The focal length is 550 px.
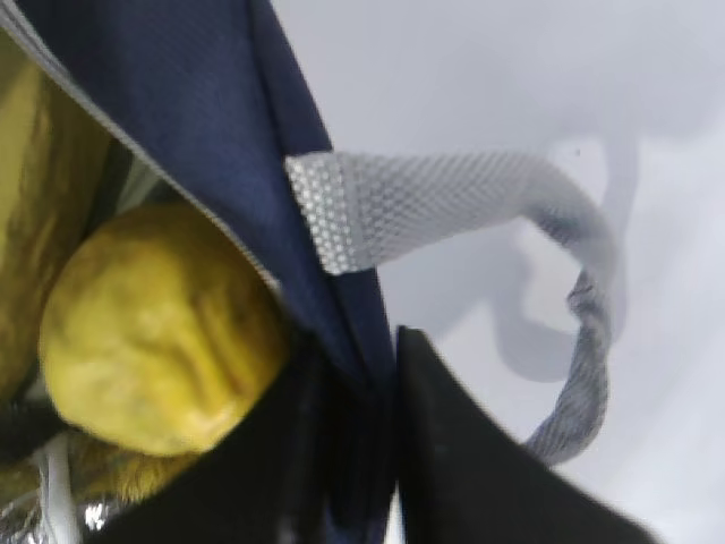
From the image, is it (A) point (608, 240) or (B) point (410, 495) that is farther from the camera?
(A) point (608, 240)

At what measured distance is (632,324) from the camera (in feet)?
0.657

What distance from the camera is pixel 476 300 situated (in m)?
0.222

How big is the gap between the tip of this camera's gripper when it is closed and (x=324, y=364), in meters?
0.022

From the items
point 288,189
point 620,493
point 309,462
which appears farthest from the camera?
point 620,493

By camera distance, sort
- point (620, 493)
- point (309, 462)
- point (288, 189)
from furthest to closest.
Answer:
point (620, 493) > point (288, 189) > point (309, 462)

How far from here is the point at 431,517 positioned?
0.230 ft

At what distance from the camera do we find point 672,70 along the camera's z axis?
19.6 cm

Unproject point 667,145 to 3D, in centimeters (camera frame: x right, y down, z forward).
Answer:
(10.7, -3.7, 19.7)

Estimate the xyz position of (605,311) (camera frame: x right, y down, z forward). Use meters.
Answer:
(0.088, 0.022, 0.204)

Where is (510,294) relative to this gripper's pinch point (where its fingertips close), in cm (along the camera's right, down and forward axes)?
(5.8, -0.9, 9.6)

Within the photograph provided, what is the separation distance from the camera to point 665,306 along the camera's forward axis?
19.7 centimetres

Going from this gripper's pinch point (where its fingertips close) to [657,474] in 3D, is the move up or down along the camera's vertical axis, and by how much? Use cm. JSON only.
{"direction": "down", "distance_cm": 5.2}

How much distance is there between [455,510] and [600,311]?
0.534 feet

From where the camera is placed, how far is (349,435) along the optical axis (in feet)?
0.348

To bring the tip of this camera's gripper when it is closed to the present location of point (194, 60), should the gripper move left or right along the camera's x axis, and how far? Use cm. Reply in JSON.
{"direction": "left", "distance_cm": 3.1}

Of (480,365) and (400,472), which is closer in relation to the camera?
(400,472)

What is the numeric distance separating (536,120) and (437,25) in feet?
0.187

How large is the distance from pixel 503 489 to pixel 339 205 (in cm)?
5.5

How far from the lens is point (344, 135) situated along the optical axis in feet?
0.786

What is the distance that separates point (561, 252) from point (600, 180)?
30 millimetres

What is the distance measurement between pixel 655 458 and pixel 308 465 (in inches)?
6.63

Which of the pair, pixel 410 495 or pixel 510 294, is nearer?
pixel 410 495

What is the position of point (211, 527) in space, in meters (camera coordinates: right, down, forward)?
(-0.016, 0.028, 0.057)

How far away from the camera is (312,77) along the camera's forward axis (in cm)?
24.3

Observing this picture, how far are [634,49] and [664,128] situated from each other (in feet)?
0.100

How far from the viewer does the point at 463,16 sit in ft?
0.734
